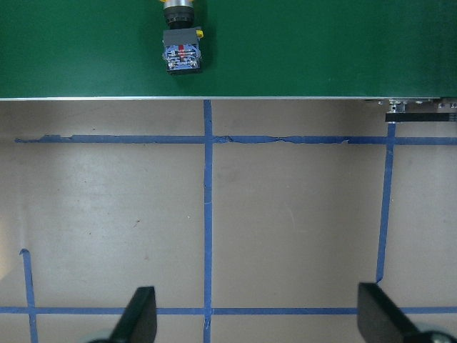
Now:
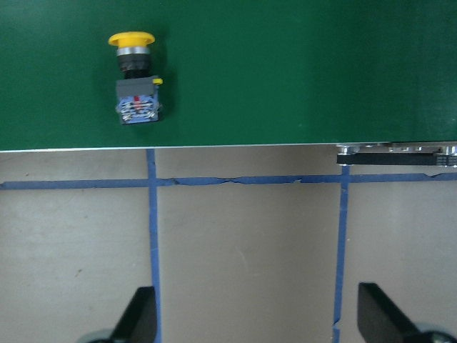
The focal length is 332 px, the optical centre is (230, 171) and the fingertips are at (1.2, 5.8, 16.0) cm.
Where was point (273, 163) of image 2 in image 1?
[323, 123]
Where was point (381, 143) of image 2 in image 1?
[432, 99]
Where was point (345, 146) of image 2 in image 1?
[396, 102]
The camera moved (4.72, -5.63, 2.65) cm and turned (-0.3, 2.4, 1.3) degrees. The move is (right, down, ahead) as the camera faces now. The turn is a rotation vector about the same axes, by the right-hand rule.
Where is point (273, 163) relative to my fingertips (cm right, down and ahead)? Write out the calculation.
In image 1: (323, 123)
Lens distortion: small
Corrected for the turn = (323, 123) rotated by (0.3, -2.4, -1.3) degrees = (307, 120)
Disparity in y = 120 - 163 = -43 px
Pixels from centre = 120 - 171 = -51 px
Depth = (focal length × move down - pixels from centre × move ahead) / disparity = (332 × (-5.63) - (-51) × 2.65) / (-43) = (-1869.16 - (-135.15)) / (-43) = -1734.01 / (-43) = 40.3 cm
Right of the camera = (x - centre x) × depth / focal length = (273 - 230) × 40.3 / 332 = 5.2 cm
Down from the camera = (y - centre y) × depth / focal length = (163 - 171) × 40.3 / 332 = -1.0 cm
Offset = (right, down, depth) - fingertips = (5.2, -1.0, 40.3) - (1.2, 5.8, 16.0) = (4.0, -6.8, 24.3) cm
Between the fingers? no
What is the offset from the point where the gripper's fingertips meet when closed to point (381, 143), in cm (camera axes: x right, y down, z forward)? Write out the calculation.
In image 1: (432, 99)
Lens distortion: small
Corrected for the turn = (432, 99) rotated by (0.3, -2.4, -1.3) degrees = (412, 95)
Disparity in y = 95 - 143 = -48 px
Pixels from centre = 95 - 171 = -76 px
Depth = (focal length × move down - pixels from centre × move ahead) / disparity = (332 × (-5.63) - (-76) × 2.65) / (-48) = (-1869.16 - (-201.4)) / (-48) = -1667.76 / (-48) = 34.7 cm
Right of the camera = (x - centre x) × depth / focal length = (381 - 230) × 34.7 / 332 = 15.8 cm
Down from the camera = (y - centre y) × depth / focal length = (143 - 171) × 34.7 / 332 = -2.9 cm
Offset = (right, down, depth) - fingertips = (15.8, -2.9, 34.7) - (1.2, 5.8, 16.0) = (14.6, -8.7, 18.7) cm
Between the fingers? no
